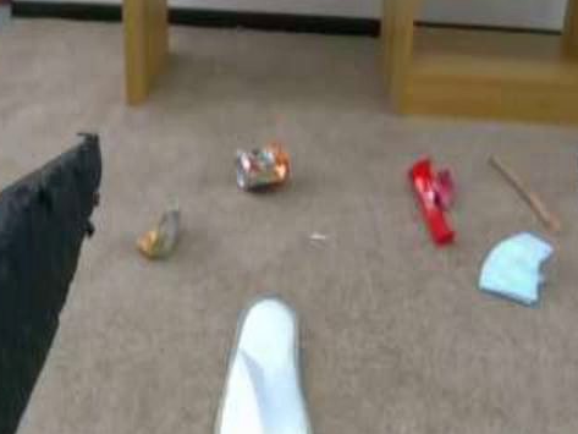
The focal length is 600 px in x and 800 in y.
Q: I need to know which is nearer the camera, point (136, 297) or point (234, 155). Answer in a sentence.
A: The nearer one is point (136, 297).
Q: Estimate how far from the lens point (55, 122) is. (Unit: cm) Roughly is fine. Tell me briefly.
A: Somewhere near 134 centimeters.
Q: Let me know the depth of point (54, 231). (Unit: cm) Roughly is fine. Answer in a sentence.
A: Its depth is about 8 centimeters.
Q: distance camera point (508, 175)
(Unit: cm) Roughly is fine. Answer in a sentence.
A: The camera is 122 centimeters from point (508, 175).
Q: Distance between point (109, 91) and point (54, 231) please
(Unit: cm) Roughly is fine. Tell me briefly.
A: Around 151 centimeters, point to point.
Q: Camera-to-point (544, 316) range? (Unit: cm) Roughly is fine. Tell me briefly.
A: Estimated at 89 centimeters.
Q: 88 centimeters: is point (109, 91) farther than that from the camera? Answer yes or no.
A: yes
